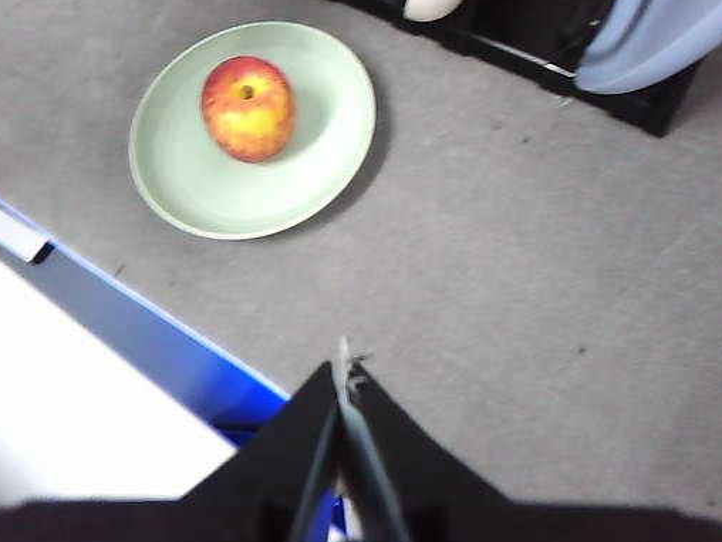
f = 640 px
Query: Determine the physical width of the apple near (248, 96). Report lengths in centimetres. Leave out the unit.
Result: 6.7
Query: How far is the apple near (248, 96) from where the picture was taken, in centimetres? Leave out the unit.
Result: 47.2
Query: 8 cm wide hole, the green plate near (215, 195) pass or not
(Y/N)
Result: N
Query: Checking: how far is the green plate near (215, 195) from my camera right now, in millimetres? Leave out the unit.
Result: 508
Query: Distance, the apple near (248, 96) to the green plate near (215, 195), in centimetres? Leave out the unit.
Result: 8.5
